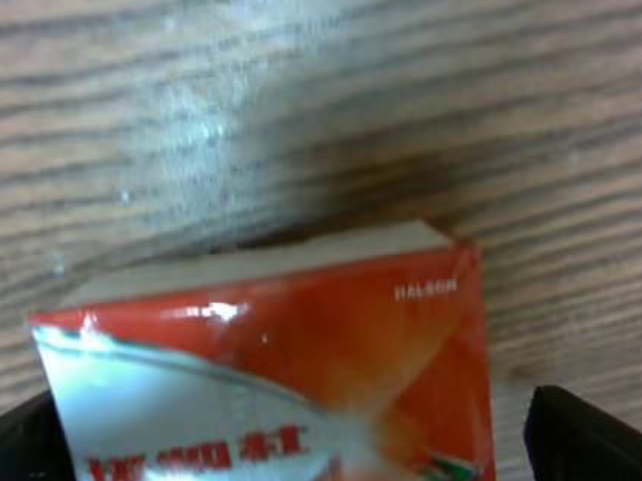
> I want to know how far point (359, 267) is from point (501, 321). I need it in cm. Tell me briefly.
Around 5.0 cm.
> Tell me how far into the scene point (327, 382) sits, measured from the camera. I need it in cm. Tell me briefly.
I'd estimate 7.5 cm.
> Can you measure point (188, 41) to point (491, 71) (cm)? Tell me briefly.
Looks like 5.9 cm.
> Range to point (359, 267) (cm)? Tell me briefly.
Maybe 7.3 cm.
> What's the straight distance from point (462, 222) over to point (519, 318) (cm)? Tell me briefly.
I get 2.6 cm.
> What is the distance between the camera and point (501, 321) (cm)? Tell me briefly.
10.8 cm, roughly.
